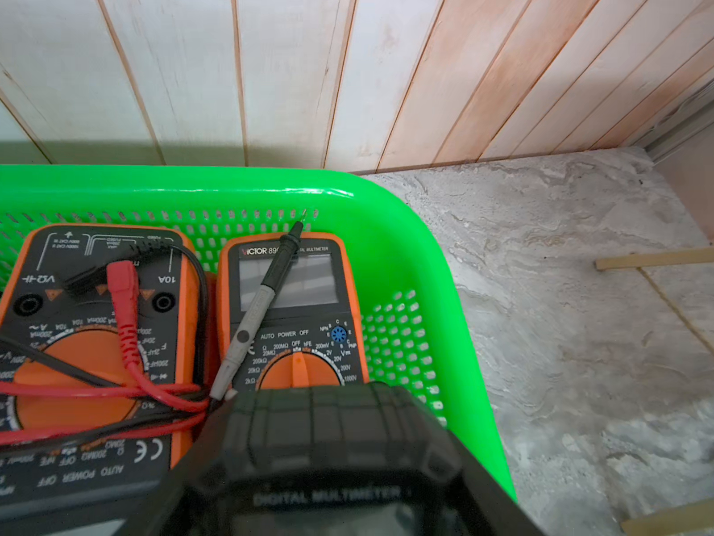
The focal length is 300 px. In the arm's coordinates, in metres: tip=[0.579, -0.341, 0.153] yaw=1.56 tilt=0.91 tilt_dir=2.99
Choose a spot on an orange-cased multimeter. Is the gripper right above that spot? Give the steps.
Orange-cased multimeter: pixel (306, 349)
Spot straight below the gripper: (292, 432)
Gap right in the image ≈ 0.000 m
Gap up in the image ≈ 0.039 m
Image right, in the arm's axes = (cos(yaw), sin(yaw)) = (cos(1.56), sin(1.56)) = (0.011, 1.000)
Image up, in the arm's axes = (-sin(yaw), cos(yaw)) = (-1.000, 0.011)
Move = gap right · image right + gap up · image up = 0.000 · (0.011, 1.000) + 0.039 · (-1.000, 0.011) = (-0.039, 0.000) m
Target = tip + move = (0.579, -0.341) + (-0.039, 0.000) = (0.540, -0.341) m
Distance to move = √((-0.039)² + 0.000²) = 0.039 m
Lined up (within 0.02 m)? 0.039 ≥ 0.02, so no
